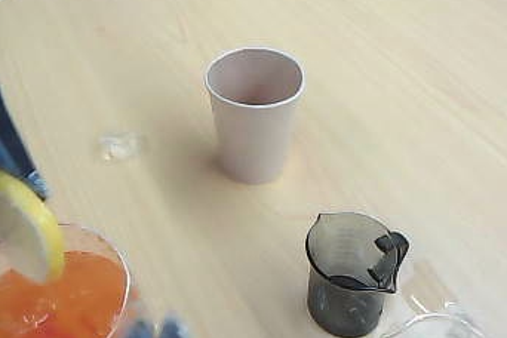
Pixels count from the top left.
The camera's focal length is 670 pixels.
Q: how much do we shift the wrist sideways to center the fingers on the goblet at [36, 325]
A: Left 6.4 cm.
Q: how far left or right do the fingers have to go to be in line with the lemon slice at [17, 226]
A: Left 6.9 cm.
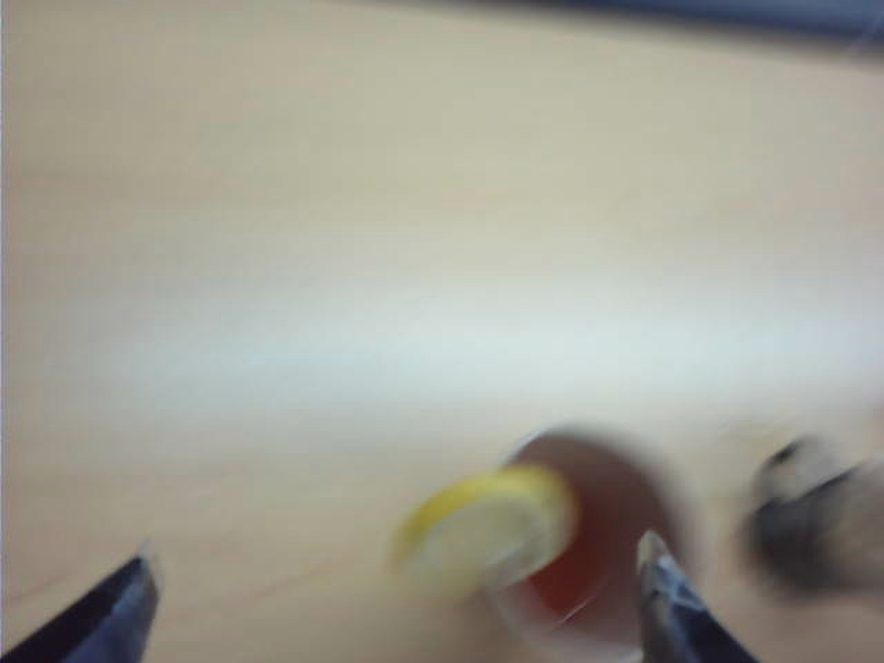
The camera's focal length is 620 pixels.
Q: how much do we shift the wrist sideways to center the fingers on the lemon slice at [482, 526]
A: Right 1.7 cm.
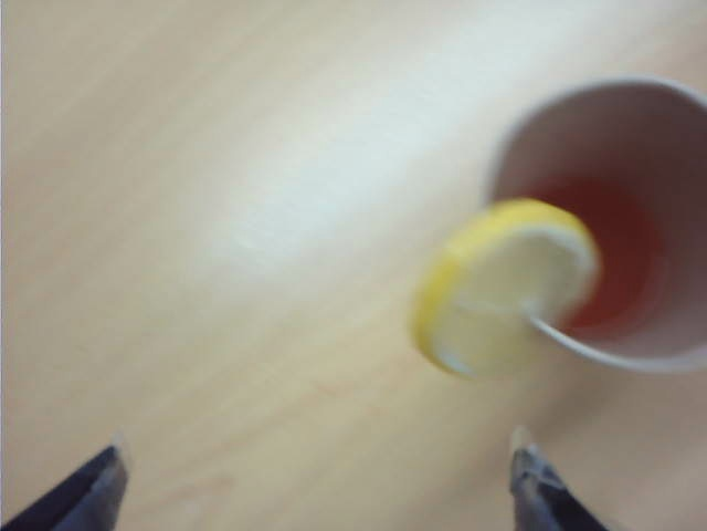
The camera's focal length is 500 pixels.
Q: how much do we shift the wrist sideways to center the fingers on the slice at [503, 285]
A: Right 4.2 cm.
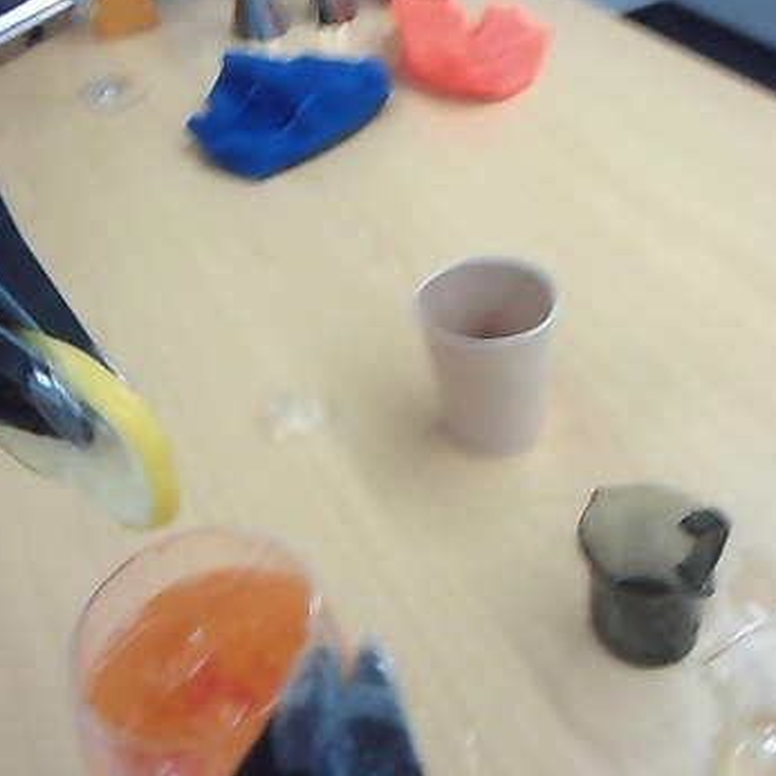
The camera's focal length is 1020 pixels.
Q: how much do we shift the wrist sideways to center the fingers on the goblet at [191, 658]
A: Left 6.2 cm.
